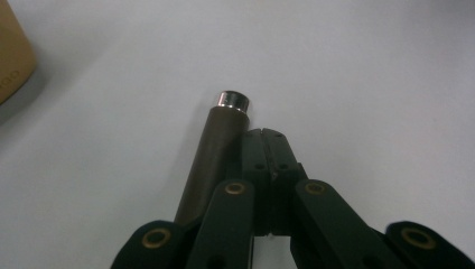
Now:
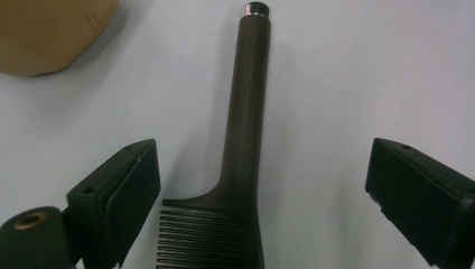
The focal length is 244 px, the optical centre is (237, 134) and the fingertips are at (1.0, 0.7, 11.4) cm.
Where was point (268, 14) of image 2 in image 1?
[247, 106]
